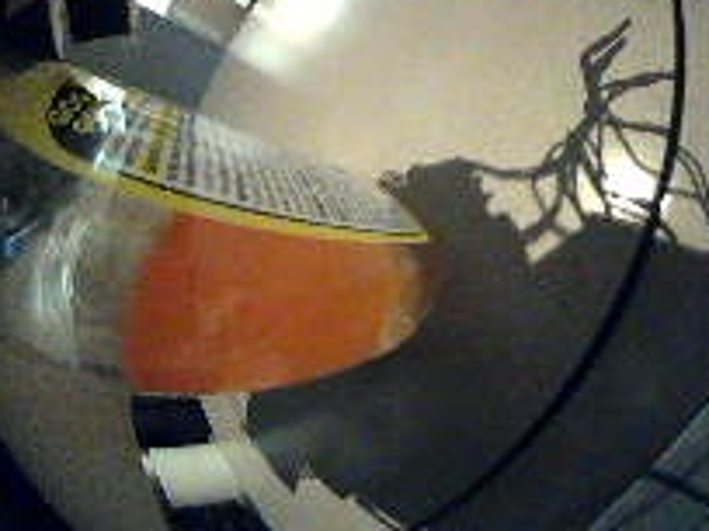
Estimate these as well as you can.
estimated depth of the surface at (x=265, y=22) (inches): 13
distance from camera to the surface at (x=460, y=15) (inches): 3
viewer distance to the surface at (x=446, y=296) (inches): 3
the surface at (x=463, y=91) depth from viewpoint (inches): 3
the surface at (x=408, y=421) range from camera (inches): 4
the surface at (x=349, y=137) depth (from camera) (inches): 5
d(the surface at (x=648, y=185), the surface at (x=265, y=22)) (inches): 22
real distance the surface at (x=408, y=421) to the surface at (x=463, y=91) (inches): 5
